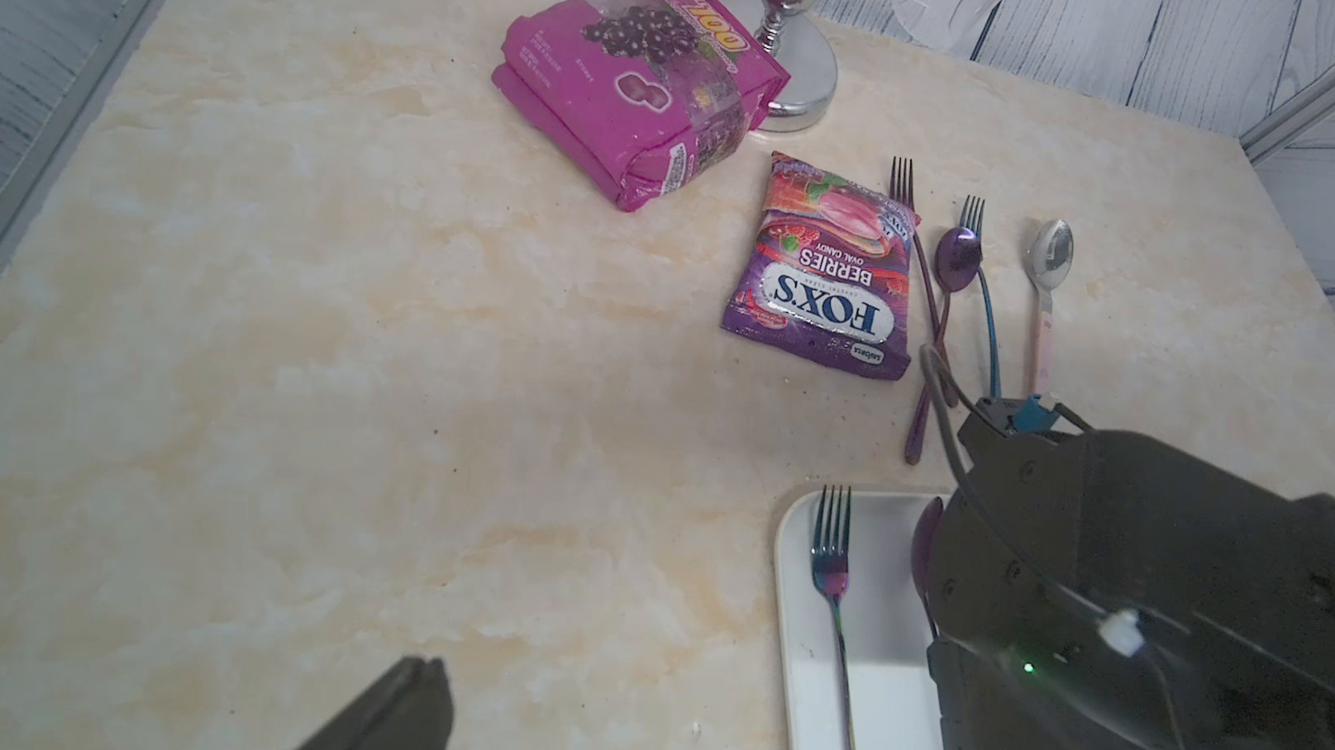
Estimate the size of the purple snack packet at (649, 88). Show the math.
Physical size ≈ 13.8 cm
Edges: (566, 0), (718, 160)
Apparent size = √((718 - 566)² + (160 - 0)²) = 221 px
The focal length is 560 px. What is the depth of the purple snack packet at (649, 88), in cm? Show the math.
Distance = focal length · physical size / apparent size = 560 · 13.8 / 221 = 35.0 cm
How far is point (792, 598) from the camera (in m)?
0.31
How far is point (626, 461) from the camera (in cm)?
31.3
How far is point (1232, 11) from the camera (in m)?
0.59
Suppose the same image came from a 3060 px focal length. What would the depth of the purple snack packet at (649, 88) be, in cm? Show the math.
Distance = focal length · physical size / apparent size = 3060 · 13.8 / 221 = 191.1 cm
